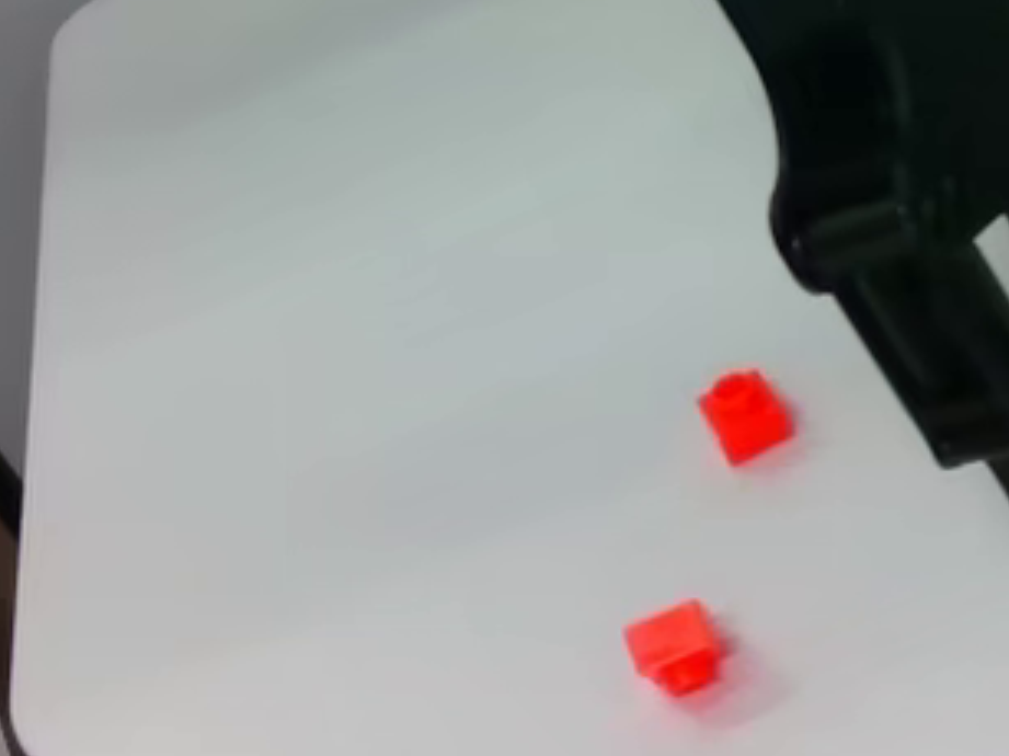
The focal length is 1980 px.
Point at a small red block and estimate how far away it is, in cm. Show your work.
Location: (744, 409)
Edge pixels: (726, 376), (765, 448)
Apparent size = √((765 − 726)² + (448 − 376)²) = 82 px
Physical size ≈ 1.8 cm
Distance from the camera = focal length × physical size ÷ apparent size = 1980 × 1.8 ÷ 82 = 43.5 cm
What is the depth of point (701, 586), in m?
0.419
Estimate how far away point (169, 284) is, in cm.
60.7
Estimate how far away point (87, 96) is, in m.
0.739
